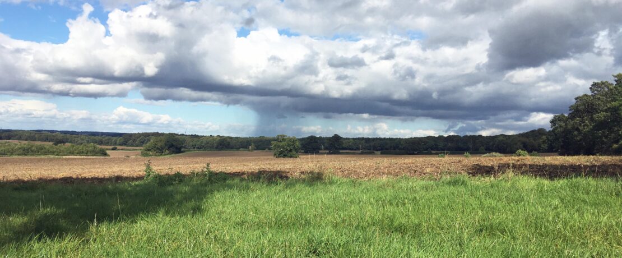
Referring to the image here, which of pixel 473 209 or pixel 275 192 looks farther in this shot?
pixel 275 192

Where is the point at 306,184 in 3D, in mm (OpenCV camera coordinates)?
(-145, 1906, 11633)

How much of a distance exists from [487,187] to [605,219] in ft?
12.3

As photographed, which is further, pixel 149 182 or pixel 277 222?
pixel 149 182

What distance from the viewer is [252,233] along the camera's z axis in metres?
5.10

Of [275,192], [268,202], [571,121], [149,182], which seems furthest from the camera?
[571,121]

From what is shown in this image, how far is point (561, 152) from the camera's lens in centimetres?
5831

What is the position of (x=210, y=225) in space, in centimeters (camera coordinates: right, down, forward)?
(-169, 162, 568)

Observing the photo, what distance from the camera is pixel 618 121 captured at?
1874 inches

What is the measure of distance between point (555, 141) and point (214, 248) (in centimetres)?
7204

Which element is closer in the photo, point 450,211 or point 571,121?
point 450,211

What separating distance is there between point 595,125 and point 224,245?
209ft

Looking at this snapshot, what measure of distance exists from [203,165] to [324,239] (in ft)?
126

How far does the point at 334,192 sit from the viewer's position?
9477 millimetres

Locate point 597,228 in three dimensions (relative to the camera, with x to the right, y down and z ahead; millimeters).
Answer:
(4426, 1539, 5211)

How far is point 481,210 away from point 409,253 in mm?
3050

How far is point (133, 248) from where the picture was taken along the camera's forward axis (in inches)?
179

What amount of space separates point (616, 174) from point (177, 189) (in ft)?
61.6

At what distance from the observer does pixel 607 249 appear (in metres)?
4.40

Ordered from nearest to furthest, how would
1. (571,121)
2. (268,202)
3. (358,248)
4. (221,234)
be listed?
(358,248) < (221,234) < (268,202) < (571,121)

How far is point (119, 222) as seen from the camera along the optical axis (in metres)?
6.19

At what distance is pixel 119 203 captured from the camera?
290 inches

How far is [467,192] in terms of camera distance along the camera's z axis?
8.55m
